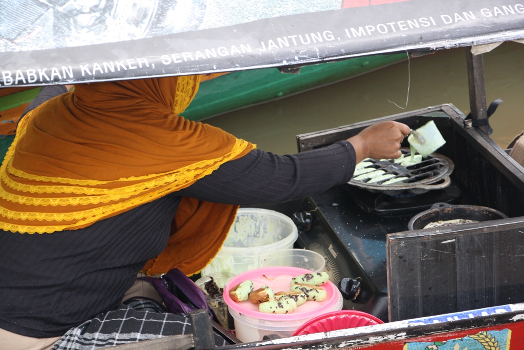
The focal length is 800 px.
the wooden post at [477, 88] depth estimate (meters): 1.73
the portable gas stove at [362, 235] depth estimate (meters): 1.70
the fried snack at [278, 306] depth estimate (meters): 1.56
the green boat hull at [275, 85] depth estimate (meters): 3.40
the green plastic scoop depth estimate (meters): 1.78
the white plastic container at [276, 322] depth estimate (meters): 1.57
